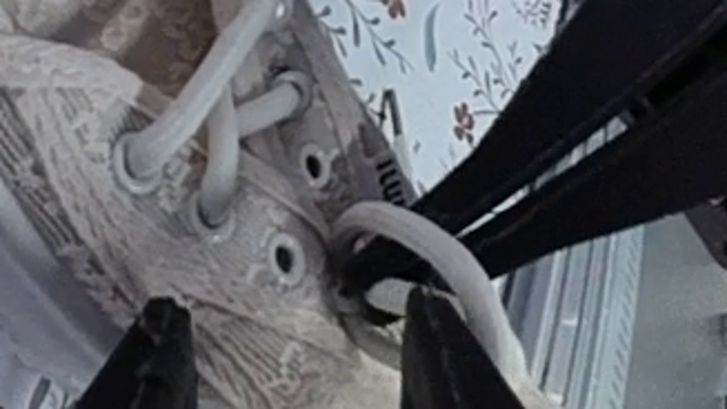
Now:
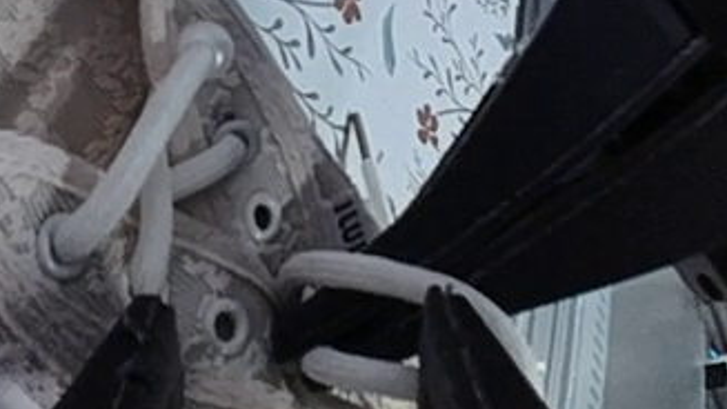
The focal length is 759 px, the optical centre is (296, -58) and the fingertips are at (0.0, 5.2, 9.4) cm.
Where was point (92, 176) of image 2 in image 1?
[162, 102]
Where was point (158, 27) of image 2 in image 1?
out of view
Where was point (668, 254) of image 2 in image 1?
[700, 193]
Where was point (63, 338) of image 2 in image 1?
[129, 249]
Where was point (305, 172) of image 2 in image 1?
[350, 131]
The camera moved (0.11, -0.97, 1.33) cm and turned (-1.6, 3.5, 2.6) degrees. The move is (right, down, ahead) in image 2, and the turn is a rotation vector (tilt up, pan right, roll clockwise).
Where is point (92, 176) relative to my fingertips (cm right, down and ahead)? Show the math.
Match in image 1: (162, 102)
Lens distortion: too large to triangulate
Depth ≈ 9.4 cm
Right of the camera ≈ -2.7 cm
Down from the camera ≈ 3.1 cm
From the fingertips = (right, down, depth) − fingertips = (-2.7, 3.1, 9.4) − (0.0, 5.2, 9.4) = (-2.7, -2.1, 0.0) cm
Would closing now pinch that exact spot? no
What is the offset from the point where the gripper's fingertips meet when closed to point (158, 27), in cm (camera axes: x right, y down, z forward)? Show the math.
Match in image 1: out of view, so can't triangulate
Depth ≈ 11.3 cm
Right of the camera = (x − centre x) × depth ÷ focal length = (158 − 296) × 11.3 ÷ 759 = -2.1 cm
Down from the camera = (y − centre y) × depth ÷ focal length = (27 − (-58)) × 11.3 ÷ 759 = 1.3 cm
From the fingertips = (right, down, depth) − fingertips = (-2.1, 1.3, 11.3) − (0.0, 5.2, 9.4) = (-2.1, -3.9, 1.9) cm
Would closing now pinch that exact spot? no
